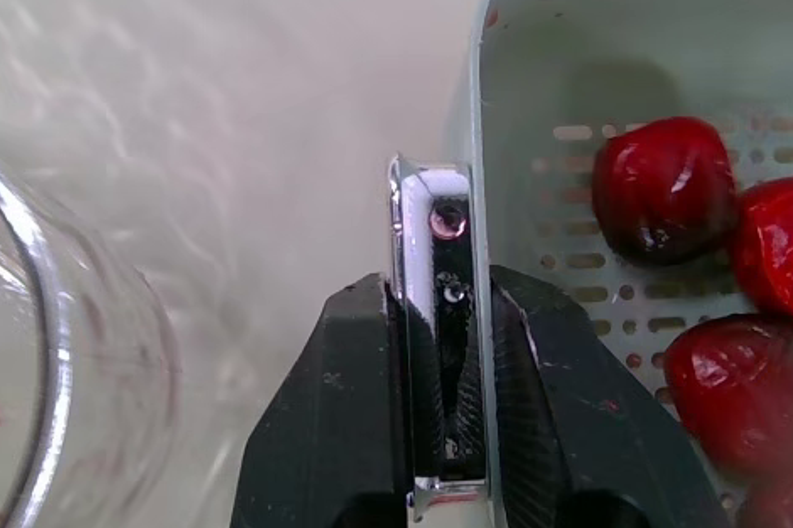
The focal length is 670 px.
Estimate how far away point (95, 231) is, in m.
0.16
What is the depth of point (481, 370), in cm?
8.0
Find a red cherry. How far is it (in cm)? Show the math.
Position in the image: (663, 177)
Edge pixels: (596, 216), (732, 170)
Size in pixels = sqrt((732 - 596)^2 + (216 - 170)^2) = 144 px
Physical size: about 2.6 cm
Depth = focal length * physical size / size in pixels = 670 * 2.6 / 144 = 12.1 cm
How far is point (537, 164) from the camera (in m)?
0.14
